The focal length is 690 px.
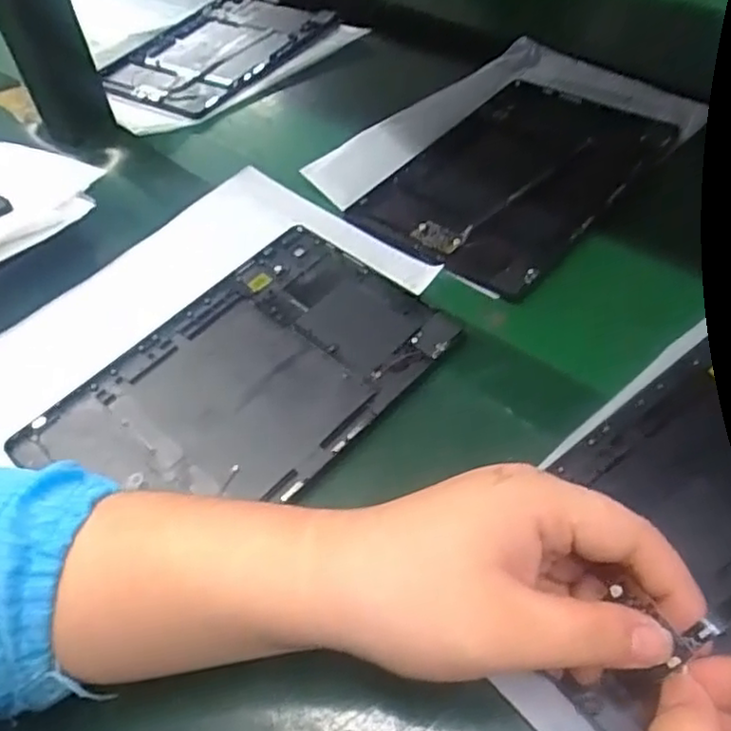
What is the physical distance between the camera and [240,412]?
40.1 centimetres

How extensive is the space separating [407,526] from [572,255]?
0.28 metres

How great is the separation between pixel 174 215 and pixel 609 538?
395mm

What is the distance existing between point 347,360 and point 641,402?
16.6 centimetres

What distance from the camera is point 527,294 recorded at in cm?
45.5

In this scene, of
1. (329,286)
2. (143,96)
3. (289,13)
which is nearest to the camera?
(329,286)

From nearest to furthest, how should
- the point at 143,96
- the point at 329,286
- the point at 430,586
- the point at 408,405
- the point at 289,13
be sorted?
1. the point at 430,586
2. the point at 408,405
3. the point at 329,286
4. the point at 143,96
5. the point at 289,13

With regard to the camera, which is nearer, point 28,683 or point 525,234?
point 28,683

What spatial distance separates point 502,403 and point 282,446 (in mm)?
125

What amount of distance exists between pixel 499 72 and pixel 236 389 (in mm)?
423

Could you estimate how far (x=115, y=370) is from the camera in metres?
0.42

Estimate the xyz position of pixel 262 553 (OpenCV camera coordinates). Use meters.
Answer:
(-0.040, 0.073, 0.265)

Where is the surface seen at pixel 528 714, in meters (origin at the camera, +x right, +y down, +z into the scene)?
(0.067, 0.144, 0.284)

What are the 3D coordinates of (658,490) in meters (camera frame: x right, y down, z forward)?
(0.145, 0.062, 0.340)

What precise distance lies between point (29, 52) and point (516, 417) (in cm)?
55.9

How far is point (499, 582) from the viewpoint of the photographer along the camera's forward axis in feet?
0.80

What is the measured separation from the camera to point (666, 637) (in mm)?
255

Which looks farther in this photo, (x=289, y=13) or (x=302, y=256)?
(x=289, y=13)

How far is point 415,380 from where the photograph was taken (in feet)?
1.31

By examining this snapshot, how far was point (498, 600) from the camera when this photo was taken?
0.792 feet

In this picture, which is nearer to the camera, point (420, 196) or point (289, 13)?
point (420, 196)

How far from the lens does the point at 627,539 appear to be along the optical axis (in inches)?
10.27

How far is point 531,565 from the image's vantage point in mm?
258
